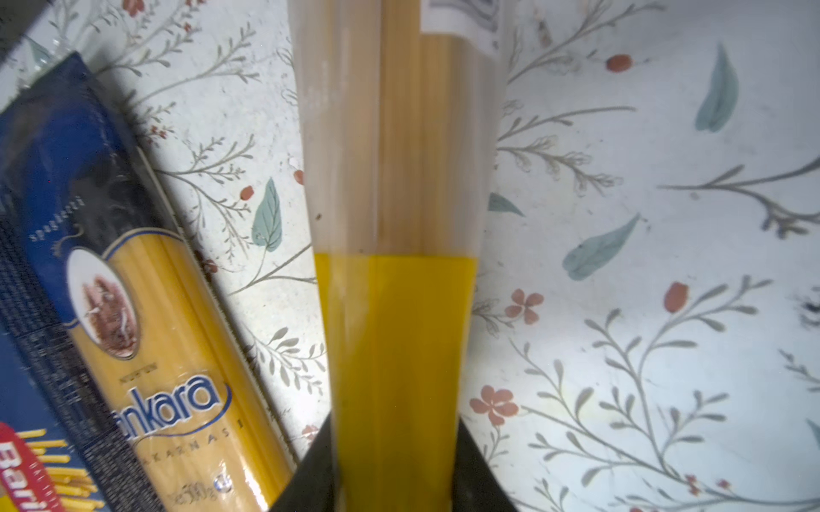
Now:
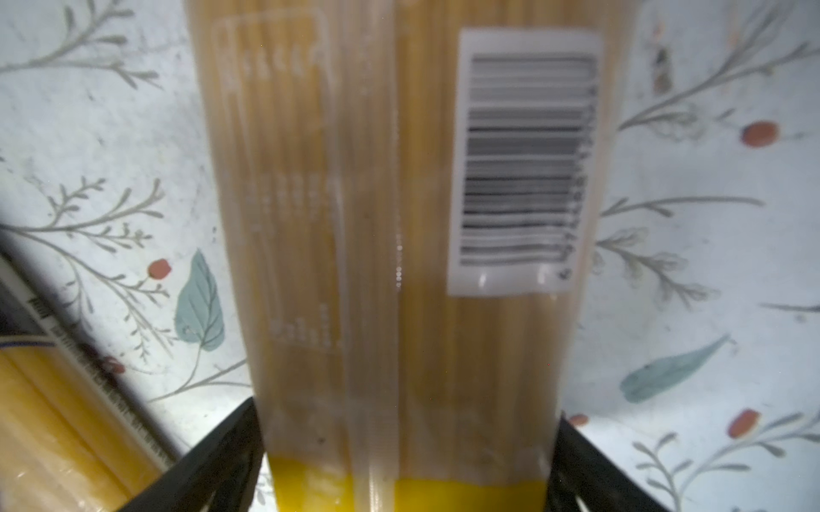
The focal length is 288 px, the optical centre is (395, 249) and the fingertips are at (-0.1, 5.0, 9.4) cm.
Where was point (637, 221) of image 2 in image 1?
[548, 131]
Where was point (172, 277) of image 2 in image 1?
[254, 198]
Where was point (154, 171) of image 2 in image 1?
[251, 129]
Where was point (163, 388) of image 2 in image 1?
[239, 284]
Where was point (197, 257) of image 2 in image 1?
[269, 183]
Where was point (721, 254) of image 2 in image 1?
[615, 149]
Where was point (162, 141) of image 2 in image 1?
[257, 111]
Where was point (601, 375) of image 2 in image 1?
[546, 256]
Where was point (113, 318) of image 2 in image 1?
[215, 230]
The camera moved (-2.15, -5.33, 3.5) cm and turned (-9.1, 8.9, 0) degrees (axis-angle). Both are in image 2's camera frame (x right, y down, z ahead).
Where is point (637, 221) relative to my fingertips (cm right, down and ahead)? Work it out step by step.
In image 1: (548, 131)
Lens distortion: small
Corrected for the turn = (548, 131) rotated by (9.1, -8.9, 0) degrees = (504, 84)
Parallax in y = 84 − 221 = -137 px
Pixels from centre = 84 − 249 = -165 px
Depth = (focal length × move down − pixels from centre × move ahead) / parallax = (288 × (-5.33) − (-165) × 3.5) / (-137) = (-1535.04 − (-577.5)) / (-137) = -957.54 / (-137) = 7.0 cm
Right of the camera = (x − centre x) × depth / focal length = (637 − 395) × 7.0 / 288 = 5.9 cm
Down from the camera = (y − centre y) × depth / focal length = (221 − 249) × 7.0 / 288 = -0.7 cm
Offset = (right, down, depth) − fingertips = (5.9, -0.7, 7.0) − (-0.1, 5.0, 9.4) = (6.0, -5.7, -2.4) cm
If I closed now, would that point be between the fingertips? no
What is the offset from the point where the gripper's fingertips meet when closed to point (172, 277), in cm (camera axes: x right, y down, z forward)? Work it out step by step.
In image 1: (254, 198)
Lens distortion: small
Corrected for the turn = (254, 198) rotated by (9.1, -8.9, 0) degrees = (185, 141)
Parallax in y = 141 − 277 = -136 px
Pixels from centre = 141 − 249 = -108 px
Depth = (focal length × move down − pixels from centre × move ahead) / parallax = (288 × (-5.33) − (-108) × 3.5) / (-136) = (-1535.04 − (-378)) / (-136) = -1157.04 / (-136) = 8.5 cm
Right of the camera = (x − centre x) × depth / focal length = (172 − 395) × 8.5 / 288 = -6.6 cm
Down from the camera = (y − centre y) × depth / focal length = (277 − 249) × 8.5 / 288 = 0.8 cm
Offset = (right, down, depth) − fingertips = (-6.6, 0.8, 8.5) − (-0.1, 5.0, 9.4) = (-6.5, -4.2, -0.9) cm
If I closed now, would that point be between the fingertips? no
